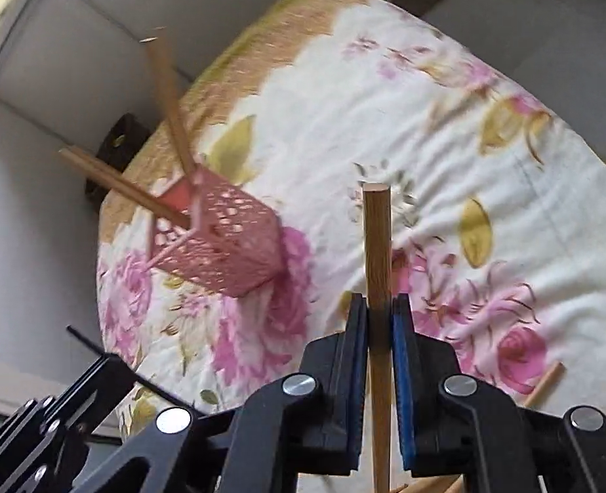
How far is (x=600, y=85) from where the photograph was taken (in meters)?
0.493

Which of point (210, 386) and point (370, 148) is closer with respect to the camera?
point (370, 148)

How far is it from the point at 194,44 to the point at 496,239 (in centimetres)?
109.4

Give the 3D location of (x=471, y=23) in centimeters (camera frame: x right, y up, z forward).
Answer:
(35.0, 48.2, 72.1)

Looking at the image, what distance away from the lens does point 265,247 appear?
0.356m

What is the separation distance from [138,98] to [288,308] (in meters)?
1.035

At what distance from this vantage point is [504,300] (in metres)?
0.221

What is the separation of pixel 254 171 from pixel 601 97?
1.812 ft

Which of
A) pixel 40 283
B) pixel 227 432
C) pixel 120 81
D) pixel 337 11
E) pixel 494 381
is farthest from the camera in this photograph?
pixel 120 81

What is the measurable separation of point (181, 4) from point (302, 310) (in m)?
1.003

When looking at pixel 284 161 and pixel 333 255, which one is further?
pixel 284 161

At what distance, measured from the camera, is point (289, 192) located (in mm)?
395

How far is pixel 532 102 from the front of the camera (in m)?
0.250

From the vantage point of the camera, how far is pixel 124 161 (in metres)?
0.936

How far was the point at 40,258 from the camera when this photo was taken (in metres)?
0.799

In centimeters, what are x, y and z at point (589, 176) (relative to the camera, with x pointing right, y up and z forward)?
(17.7, 4.1, 20.3)

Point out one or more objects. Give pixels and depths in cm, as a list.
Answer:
- wooden chopstick (376, 274): 10.9 cm

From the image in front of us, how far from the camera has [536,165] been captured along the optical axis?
23.1 cm
